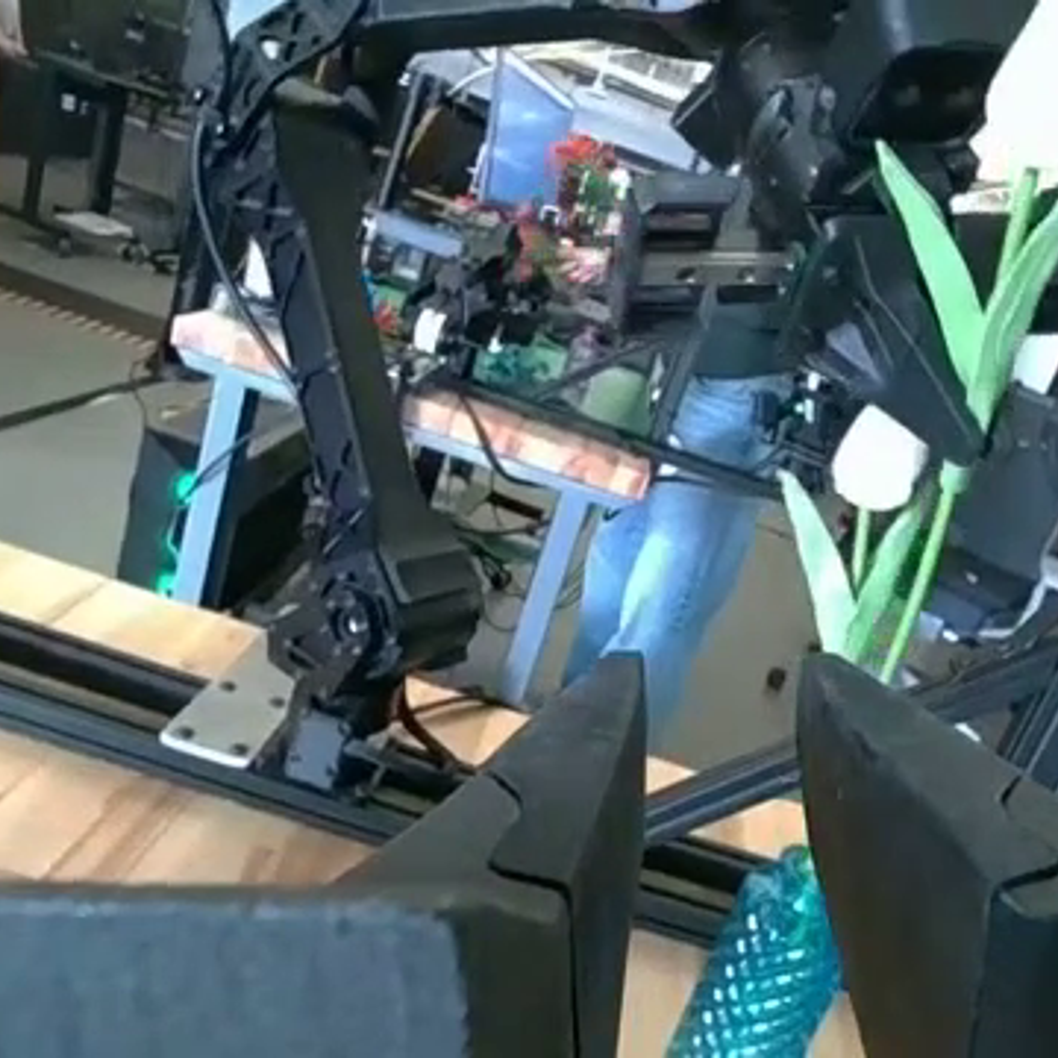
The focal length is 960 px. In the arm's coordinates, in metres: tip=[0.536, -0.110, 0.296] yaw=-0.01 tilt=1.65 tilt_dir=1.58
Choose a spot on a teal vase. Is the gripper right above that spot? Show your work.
Teal vase: at (771, 947)
Where the gripper would land: below the image
Gap right in the image ≈ 0.112 m
Gap up in the image ≈ 0.232 m
Image right, in the arm's axes = (cos(yaw), sin(yaw)) = (cos(-0.01), sin(-0.01)) = (1.000, -0.010)
Image up, in the arm's axes = (-sin(yaw), cos(yaw)) = (0.010, 1.000)
Move = gap right × image right + gap up × image up = 0.112 × (1.000, -0.010) + 0.232 × (0.010, 1.000) = (0.114, 0.231) m
New position = tip + move = (0.536, -0.110) + (0.114, 0.231) = (0.650, 0.121) m
Distance to move = √(0.114² + 0.231²) = 0.258 m
Lined up (within 0.02 m)? 0.258 ≥ 0.02, so no
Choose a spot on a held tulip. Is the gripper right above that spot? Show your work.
Held tulip: at (877, 459)
Where the gripper would land: below the image
Gap right in the image ≈ 0.071 m
Gap up in the image ≈ 0.225 m
Image right, in the arm's axes = (cos(yaw), sin(yaw)) = (cos(-0.01), sin(-0.01)) = (1.000, -0.010)
Image up, in the arm's axes = (-sin(yaw), cos(yaw)) = (0.010, 1.000)
Move = gap right × image right + gap up × image up = 0.071 × (1.000, -0.010) + 0.225 × (0.010, 1.000) = (0.073, 0.224) m
New position = tip + move = (0.536, -0.110) + (0.073, 0.224) = (0.609, 0.114) m
Distance to move = √(0.073² + 0.224²) = 0.236 m
Lined up (within 0.02 m)? 0.236 ≥ 0.02, so no
